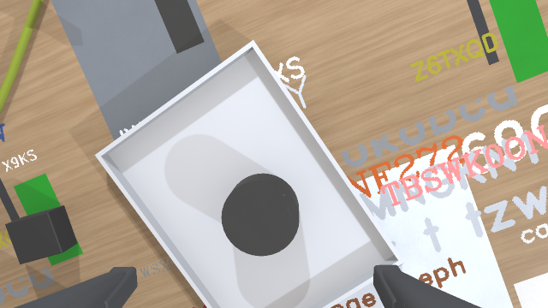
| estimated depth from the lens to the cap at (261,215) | 8.0 in. |
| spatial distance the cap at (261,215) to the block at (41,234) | 4.9 in. |
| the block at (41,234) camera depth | 8.6 in. |
